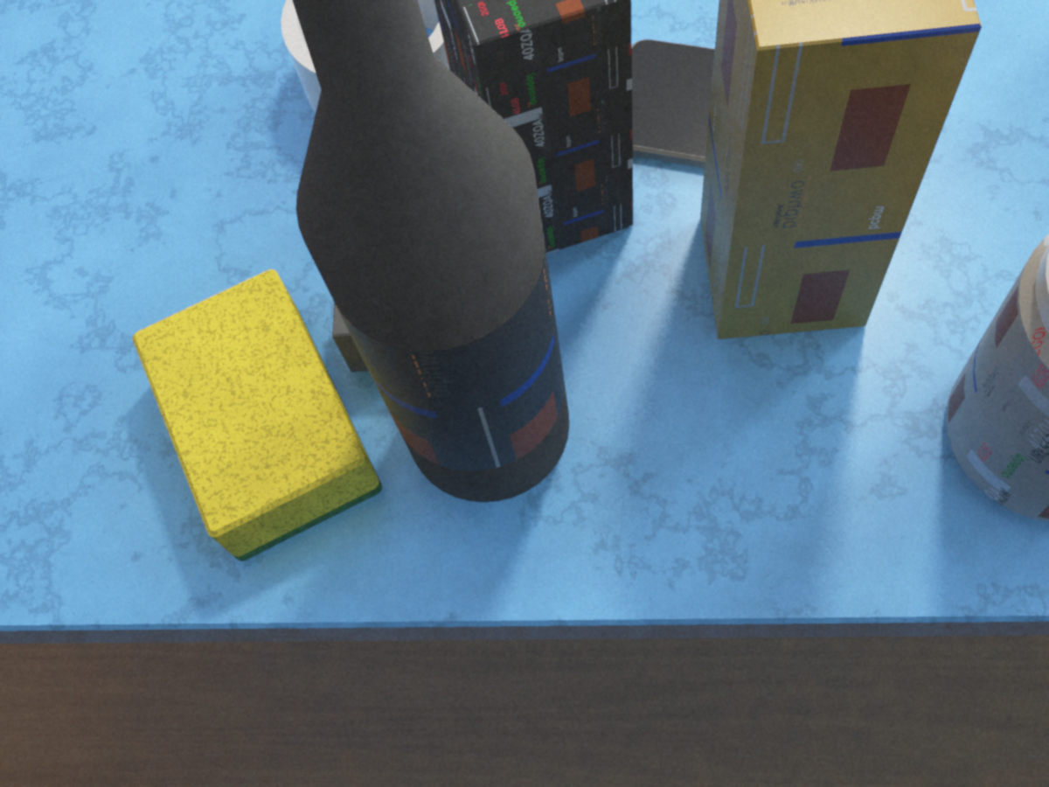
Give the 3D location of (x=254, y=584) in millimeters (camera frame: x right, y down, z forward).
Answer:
(-120, 85, 492)

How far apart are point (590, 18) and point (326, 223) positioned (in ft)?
0.505

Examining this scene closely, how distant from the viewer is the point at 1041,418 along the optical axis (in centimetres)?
40.3

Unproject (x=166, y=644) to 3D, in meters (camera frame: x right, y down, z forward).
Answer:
(-0.393, 0.275, 1.213)

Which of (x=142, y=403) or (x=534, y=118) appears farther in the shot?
(x=142, y=403)

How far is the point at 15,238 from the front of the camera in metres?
0.586

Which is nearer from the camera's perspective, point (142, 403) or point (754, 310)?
point (754, 310)

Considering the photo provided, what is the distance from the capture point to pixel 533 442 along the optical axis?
0.459 m

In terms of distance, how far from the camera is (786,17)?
1.145 ft

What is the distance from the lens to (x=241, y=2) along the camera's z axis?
2.109ft

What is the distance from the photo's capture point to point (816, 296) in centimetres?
48.9

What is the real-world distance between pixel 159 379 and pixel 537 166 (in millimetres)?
194

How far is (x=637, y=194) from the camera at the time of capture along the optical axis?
561 mm

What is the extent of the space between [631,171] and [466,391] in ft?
0.561

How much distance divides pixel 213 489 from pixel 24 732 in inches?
34.77

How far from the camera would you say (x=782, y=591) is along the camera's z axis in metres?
0.469

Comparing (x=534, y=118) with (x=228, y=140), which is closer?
(x=534, y=118)

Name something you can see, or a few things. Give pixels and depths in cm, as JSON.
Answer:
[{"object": "box", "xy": [820, 151], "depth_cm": 39.4}]
